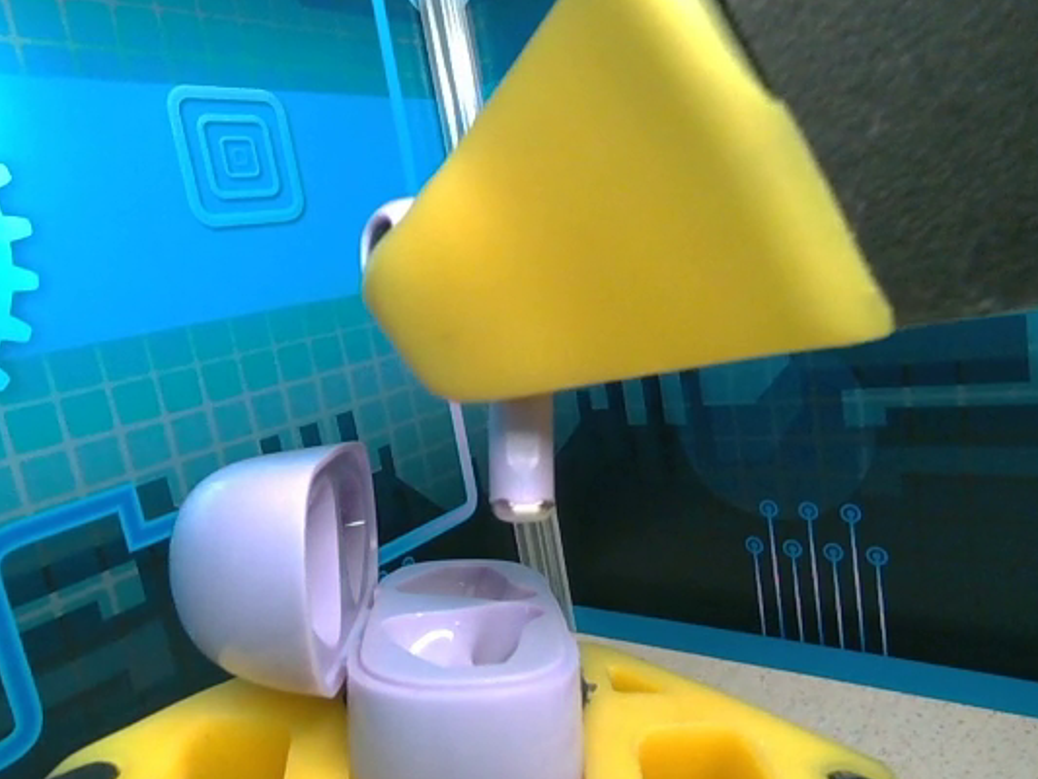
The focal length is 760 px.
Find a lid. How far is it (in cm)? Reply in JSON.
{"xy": [275, 536], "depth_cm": 6.2}
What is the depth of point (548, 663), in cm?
5.9
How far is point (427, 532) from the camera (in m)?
0.794
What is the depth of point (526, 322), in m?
0.063
